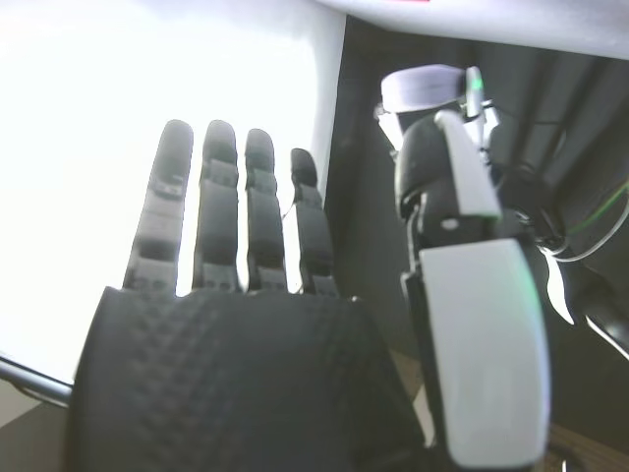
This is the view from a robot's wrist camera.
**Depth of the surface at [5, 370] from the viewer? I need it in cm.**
The depth is 41.8 centimeters.

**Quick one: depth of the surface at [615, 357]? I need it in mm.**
Approximately 1103 millimeters.

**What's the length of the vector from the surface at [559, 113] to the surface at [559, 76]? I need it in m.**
Around 0.089 meters, point to point.

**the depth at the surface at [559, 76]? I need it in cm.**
That's 77.5 centimeters.

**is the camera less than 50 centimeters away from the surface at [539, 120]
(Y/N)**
N.

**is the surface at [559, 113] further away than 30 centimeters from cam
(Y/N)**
Y.

